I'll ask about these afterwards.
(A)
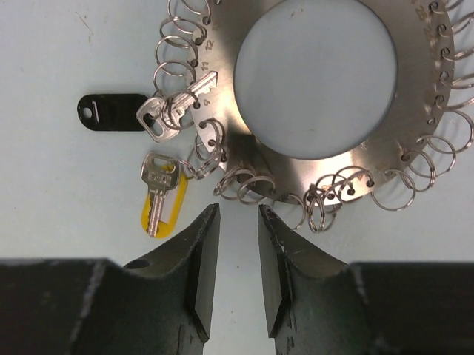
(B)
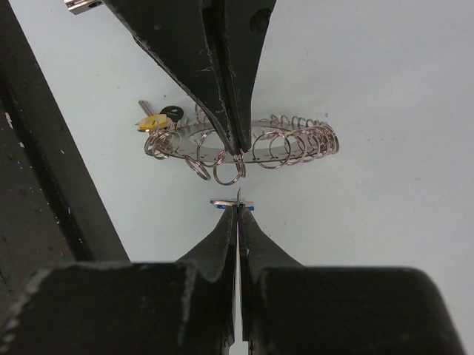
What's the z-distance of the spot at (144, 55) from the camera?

28.2 centimeters

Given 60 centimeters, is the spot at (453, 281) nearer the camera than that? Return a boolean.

True

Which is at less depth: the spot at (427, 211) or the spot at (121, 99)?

The spot at (121, 99)

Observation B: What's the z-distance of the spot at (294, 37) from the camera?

31.1 centimeters

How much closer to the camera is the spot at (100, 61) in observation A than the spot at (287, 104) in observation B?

14.0 centimeters

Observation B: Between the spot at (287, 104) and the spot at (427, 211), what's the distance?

20.6 centimeters

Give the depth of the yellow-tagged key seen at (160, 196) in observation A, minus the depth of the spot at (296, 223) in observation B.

-12.7 centimeters

